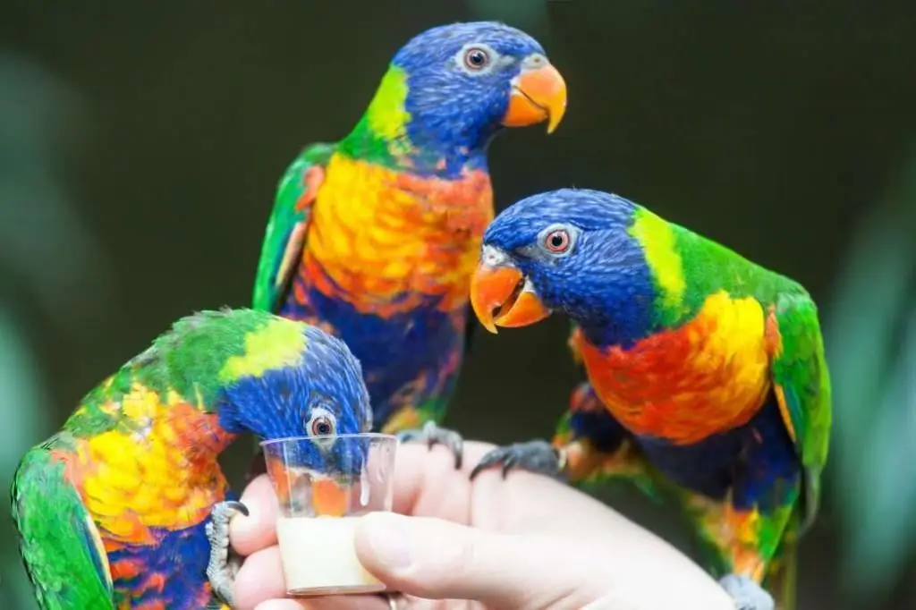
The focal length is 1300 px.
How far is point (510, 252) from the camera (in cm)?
41.8
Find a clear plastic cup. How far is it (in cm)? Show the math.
Position in the image: (329, 506)
Edges: (316, 595), (338, 435)
Size in the image = √((338 - 316)² + (595 - 435)²) = 162 px
True size ≈ 4.6 cm
Depth = focal length × true size / size in the image = 1300 × 4.6 / 162 = 36.9 cm
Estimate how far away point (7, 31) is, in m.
0.527
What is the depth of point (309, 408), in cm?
39.1
